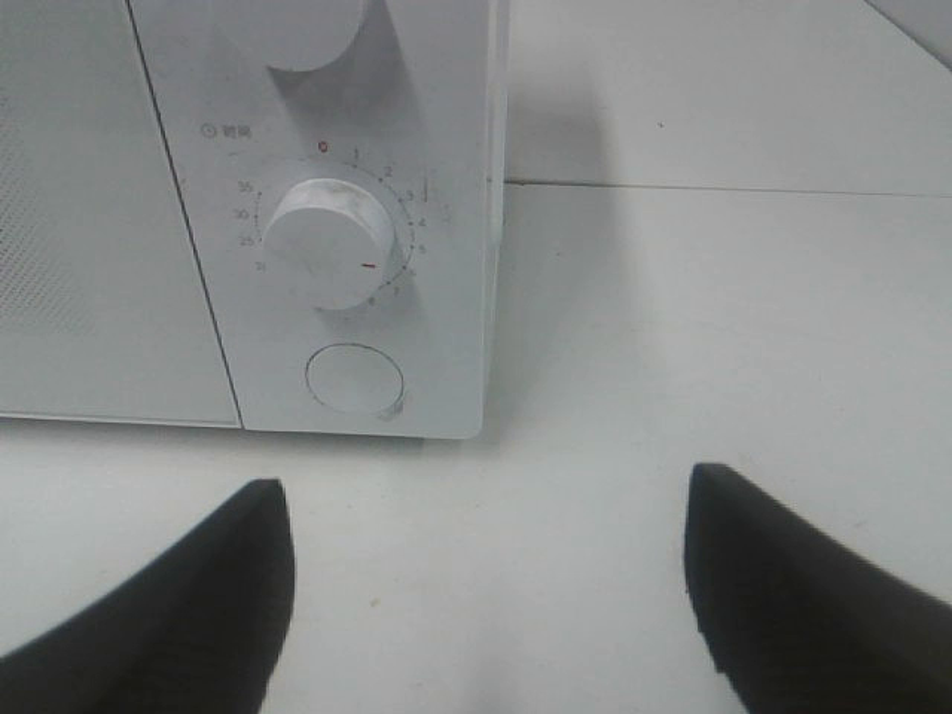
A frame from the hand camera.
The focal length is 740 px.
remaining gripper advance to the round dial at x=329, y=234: 10.5 centimetres
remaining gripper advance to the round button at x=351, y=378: 13.8 centimetres
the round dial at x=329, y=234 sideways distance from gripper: left: 3.9 centimetres
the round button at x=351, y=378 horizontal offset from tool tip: left: 4.1 centimetres
